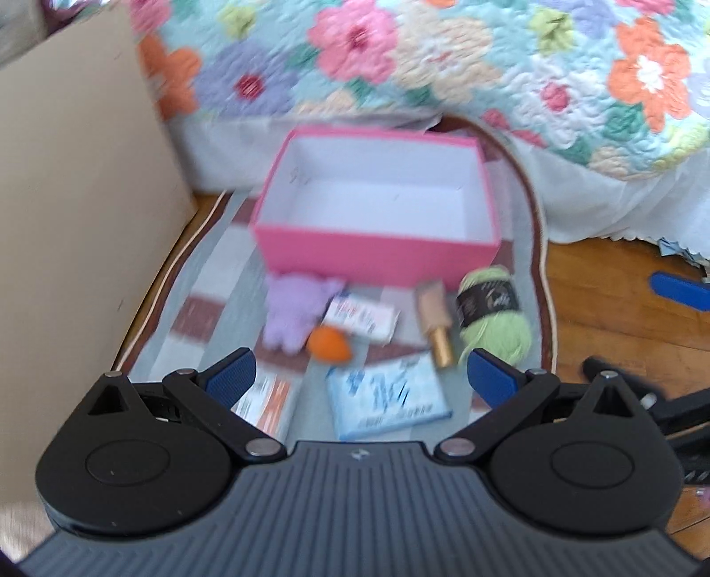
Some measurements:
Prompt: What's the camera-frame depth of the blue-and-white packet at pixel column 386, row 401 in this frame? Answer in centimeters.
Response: 34.4 centimeters

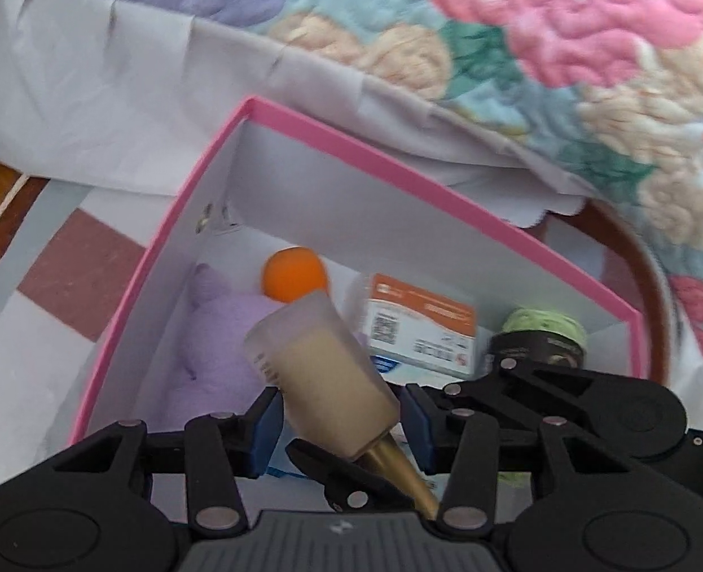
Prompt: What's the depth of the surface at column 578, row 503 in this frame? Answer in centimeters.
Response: 5.9 centimeters

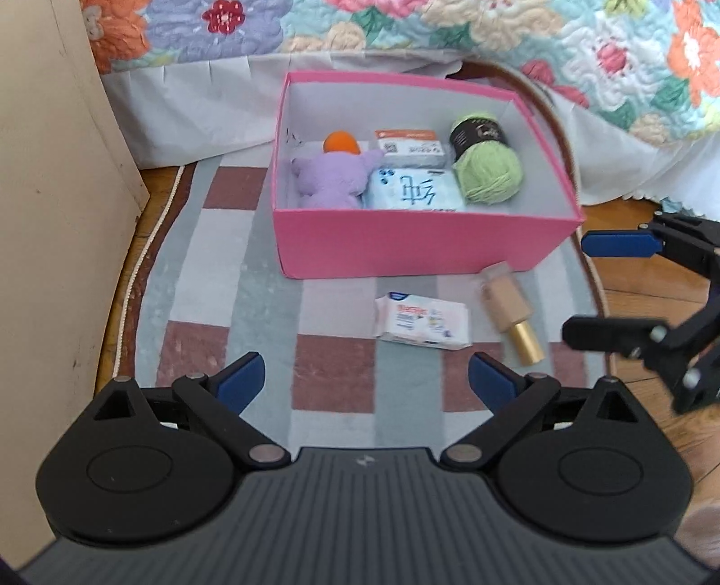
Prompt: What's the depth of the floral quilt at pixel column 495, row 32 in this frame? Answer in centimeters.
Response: 28.9 centimeters

